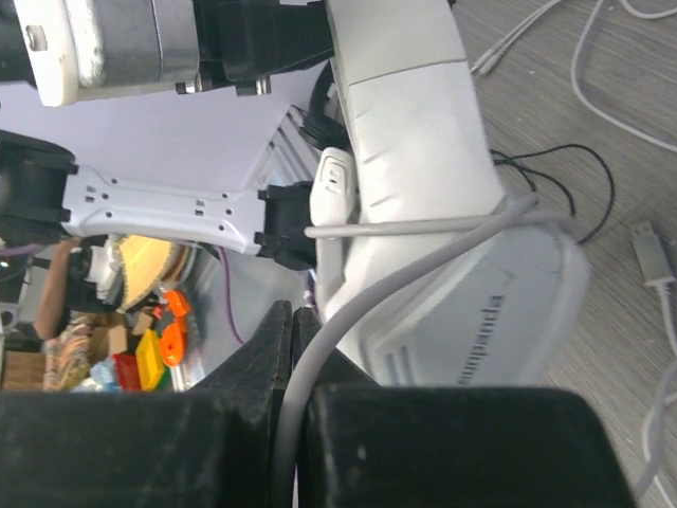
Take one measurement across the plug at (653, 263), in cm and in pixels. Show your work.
True size ≈ 4.8 cm
Edges: (639, 224), (662, 286)
Size in the image = sqrt((662 - 639)^2 + (286 - 224)^2) = 66 px
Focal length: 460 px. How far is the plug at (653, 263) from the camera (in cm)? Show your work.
Distance = focal length * true size / size in the image = 460 * 4.8 / 66 = 33.5 cm
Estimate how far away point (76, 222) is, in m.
0.434
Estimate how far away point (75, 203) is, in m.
0.435
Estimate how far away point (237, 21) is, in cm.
14.3
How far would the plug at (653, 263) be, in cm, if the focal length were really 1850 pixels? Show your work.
Distance = focal length * true size / size in the image = 1850 * 4.8 / 66 = 134.5 cm
